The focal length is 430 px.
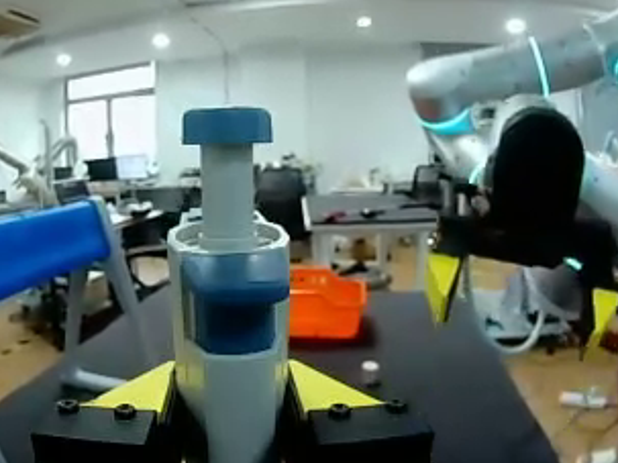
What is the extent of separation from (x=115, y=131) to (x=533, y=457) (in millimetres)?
6221

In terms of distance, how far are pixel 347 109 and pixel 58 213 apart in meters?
5.284

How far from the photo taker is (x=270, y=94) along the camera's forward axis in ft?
17.696

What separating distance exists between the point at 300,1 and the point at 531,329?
3.369 metres

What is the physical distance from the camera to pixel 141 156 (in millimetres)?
5588

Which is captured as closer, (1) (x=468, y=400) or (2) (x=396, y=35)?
(1) (x=468, y=400)

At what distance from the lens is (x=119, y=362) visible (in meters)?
0.614

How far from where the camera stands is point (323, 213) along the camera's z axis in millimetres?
2371

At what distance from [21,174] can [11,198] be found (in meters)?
1.135

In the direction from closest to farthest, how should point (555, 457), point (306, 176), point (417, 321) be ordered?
point (555, 457) → point (417, 321) → point (306, 176)

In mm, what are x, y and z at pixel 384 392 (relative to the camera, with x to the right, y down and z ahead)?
(108, 218, 558)

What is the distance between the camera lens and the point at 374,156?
5461 millimetres

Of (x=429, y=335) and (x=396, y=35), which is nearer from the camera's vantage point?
(x=429, y=335)

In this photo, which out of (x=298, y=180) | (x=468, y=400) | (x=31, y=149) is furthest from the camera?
(x=31, y=149)

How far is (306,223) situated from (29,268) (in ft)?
5.944

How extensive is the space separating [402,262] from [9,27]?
15.156 ft

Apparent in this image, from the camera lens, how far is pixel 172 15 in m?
3.766

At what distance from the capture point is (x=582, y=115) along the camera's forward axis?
5.180 m

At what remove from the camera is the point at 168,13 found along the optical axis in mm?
3753

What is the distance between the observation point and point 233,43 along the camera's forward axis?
5051mm

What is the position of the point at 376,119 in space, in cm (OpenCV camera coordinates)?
(89.1, -141.3, 540.0)

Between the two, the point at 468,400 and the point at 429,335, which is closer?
the point at 468,400

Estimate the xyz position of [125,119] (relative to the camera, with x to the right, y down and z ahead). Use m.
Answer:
(-2.553, -1.583, 5.567)
